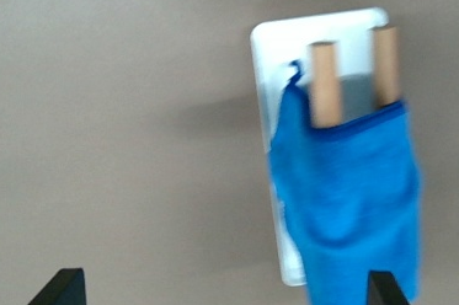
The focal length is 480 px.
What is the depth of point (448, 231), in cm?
44.2
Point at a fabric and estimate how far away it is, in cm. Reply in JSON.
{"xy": [346, 178], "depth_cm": 28.0}
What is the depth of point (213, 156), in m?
0.416
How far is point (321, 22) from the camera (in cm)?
38.3
